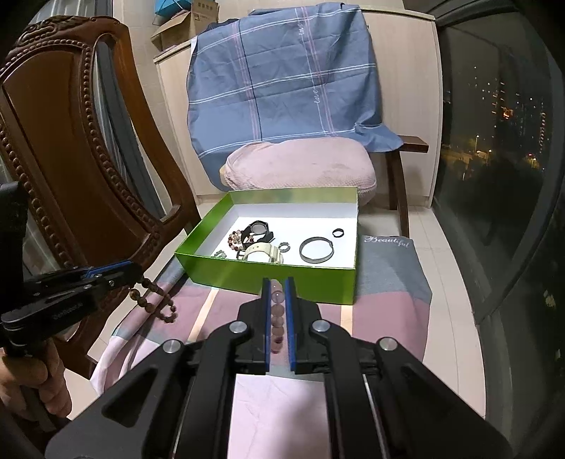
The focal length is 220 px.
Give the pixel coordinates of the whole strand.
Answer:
(155, 297)

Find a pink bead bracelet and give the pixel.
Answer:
[277,318]

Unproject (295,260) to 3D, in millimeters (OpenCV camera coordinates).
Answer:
(26, 51, 360)

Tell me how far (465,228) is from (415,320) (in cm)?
82.3

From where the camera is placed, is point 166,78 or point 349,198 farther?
point 166,78

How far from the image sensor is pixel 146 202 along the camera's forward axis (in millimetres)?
1186

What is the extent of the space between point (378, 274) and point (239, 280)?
20.3 cm

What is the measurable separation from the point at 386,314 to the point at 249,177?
399mm

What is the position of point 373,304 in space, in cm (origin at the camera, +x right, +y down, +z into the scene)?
(12.4, 10.0, 25.8)

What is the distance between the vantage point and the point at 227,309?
0.988ft

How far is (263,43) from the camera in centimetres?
73.9

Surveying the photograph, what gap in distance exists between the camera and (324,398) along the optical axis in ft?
0.584

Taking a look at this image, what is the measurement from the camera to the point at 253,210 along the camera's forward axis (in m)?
0.479

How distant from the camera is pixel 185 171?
1349mm

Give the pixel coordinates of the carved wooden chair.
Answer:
[71, 148]

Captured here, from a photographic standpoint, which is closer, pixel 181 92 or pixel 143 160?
pixel 181 92

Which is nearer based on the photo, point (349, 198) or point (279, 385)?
point (279, 385)

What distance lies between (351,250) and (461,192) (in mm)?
864

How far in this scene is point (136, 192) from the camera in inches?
43.53

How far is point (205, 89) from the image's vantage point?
90.1 centimetres
